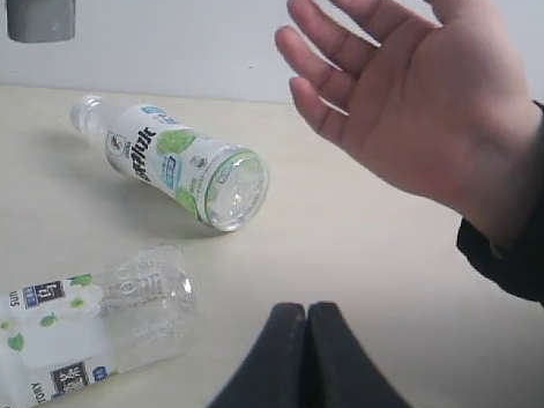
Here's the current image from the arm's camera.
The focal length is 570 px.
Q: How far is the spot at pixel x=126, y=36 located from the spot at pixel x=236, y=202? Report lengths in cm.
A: 32.3
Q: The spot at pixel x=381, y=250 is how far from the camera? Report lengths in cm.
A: 43.4
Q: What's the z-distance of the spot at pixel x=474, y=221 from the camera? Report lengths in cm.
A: 25.6
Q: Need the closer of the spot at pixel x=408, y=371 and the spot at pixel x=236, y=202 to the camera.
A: spot at pixel x=408, y=371
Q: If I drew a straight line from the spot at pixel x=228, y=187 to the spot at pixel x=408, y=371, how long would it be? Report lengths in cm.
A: 17.0
